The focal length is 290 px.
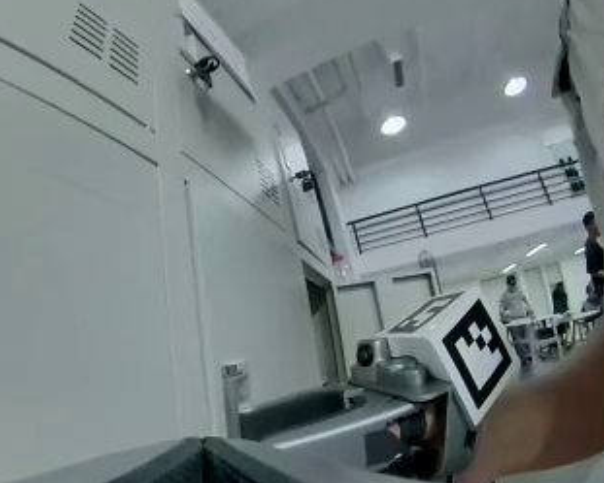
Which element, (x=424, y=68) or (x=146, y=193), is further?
(x=424, y=68)

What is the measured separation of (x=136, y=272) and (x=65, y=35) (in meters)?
0.172

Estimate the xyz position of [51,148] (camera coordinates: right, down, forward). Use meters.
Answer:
(-0.118, -0.053, 0.110)

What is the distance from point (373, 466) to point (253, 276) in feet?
0.646

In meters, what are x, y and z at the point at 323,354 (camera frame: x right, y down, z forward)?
(0.062, 0.273, 0.709)

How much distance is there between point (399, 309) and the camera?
0.711 metres

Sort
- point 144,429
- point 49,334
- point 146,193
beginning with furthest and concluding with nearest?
point 146,193 > point 144,429 > point 49,334

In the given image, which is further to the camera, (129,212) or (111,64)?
(111,64)

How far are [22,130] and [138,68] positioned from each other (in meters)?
0.147

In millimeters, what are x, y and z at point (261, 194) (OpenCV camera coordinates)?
(-52, -62, 392)

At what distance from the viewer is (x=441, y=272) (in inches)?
257.21

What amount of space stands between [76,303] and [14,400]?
50mm

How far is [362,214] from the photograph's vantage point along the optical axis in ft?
22.229

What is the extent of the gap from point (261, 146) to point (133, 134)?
1.012ft

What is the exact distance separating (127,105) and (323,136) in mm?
5836

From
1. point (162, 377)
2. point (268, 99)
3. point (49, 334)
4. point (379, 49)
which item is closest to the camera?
point (49, 334)

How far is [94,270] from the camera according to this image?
11.5cm

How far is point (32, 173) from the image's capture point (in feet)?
0.315

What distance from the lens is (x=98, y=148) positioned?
0.142m

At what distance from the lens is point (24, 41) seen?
10.6cm

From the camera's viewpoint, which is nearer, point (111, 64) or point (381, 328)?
point (111, 64)

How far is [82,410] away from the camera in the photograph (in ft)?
0.276

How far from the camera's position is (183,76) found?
0.288m
